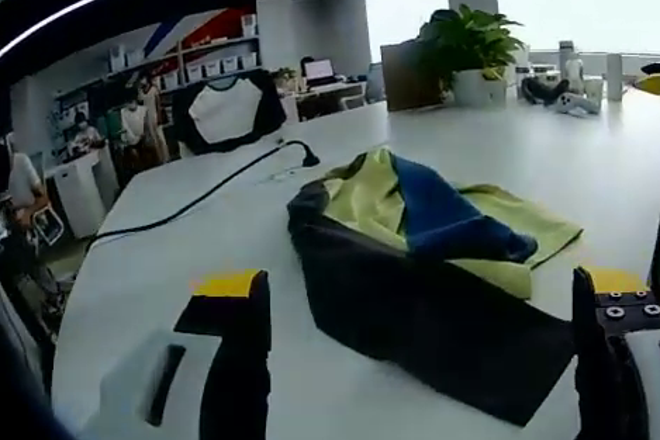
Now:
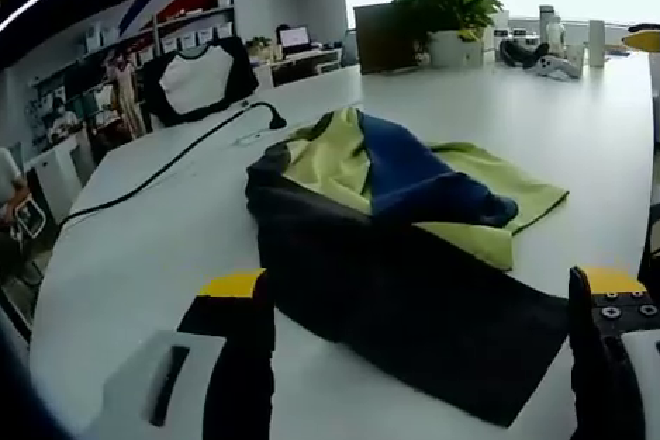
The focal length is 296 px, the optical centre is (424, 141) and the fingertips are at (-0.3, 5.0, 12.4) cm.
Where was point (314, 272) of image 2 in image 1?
[359, 301]
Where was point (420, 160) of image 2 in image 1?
[450, 203]
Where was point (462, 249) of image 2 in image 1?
[489, 282]
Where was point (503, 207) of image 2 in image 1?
[524, 244]
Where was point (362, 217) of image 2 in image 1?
[399, 253]
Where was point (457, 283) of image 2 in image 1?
[484, 310]
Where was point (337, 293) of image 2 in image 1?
[380, 318]
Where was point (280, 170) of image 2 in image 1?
[320, 209]
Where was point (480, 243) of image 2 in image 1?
[504, 277]
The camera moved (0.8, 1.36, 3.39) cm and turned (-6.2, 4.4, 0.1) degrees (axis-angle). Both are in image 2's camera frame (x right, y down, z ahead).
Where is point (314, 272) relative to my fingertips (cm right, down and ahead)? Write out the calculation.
Same point in image 1: (359, 301)
Lens distortion: too large to triangulate
Estimated depth ≈ 17.3 cm
Right of the camera ≈ -7.3 cm
Down from the camera ≈ 8.7 cm
From the fingertips = (right, down, depth) − fingertips = (-7.3, 8.7, 17.3) − (-0.3, 5.0, 12.4) = (-7.0, 3.7, 4.9) cm
Would the fingertips close on that exact spot? no
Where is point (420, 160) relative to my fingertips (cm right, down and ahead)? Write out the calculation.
Same point in image 1: (450, 203)
Lens distortion: small
Corrected for the turn = (450, 203) rotated by (6.2, -4.4, -0.1) degrees = (427, 170)
Shift in y = 170 − 160 = 10 px
Pixels from centre = 170 − 141 = 29 px
Depth = (focal length × move down − pixels from centre × move ahead) ÷ shift = (296 × 1.36 − 29 × 3.39) ÷ 10 = (402.56 − 98.31) ÷ 10 = 304.25 ÷ 10 = 30.4 cm
Right of the camera = (x − centre x) × depth ÷ focal length = (420 − 424) × 30.4 ÷ 296 = -0.4 cm
Down from the camera = (y − centre y) × depth ÷ focal length = (160 − 141) × 30.4 ÷ 296 = 2.0 cm
From the fingertips = (right, down, depth) − fingertips = (-0.4, 2.0, 30.4) − (-0.3, 5.0, 12.4) = (-0.1, -3.0, 18.0) cm
Would the fingertips close on that exact spot? no
